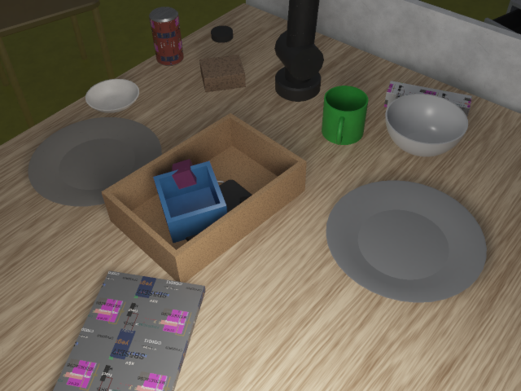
Operator: The cube near <183, 174> or pixel <248, 75>, which one's closer?
Robot: That would be the cube near <183, 174>.
Operator: Along the viewing direction, how far away is the plate near <90, 159>?
Robot: About 113 centimeters from the camera.
Operator: Estimate the distance between the camera and the bowl near <112, 95>.
Robot: Around 128 centimeters.
Operator: Estimate the distance between the camera and the can near <166, 36>.
Robot: 130 centimeters from the camera.
Operator: Give the depth of pixel <436, 77> relative to the camera.
Robot: It's about 133 centimeters away.
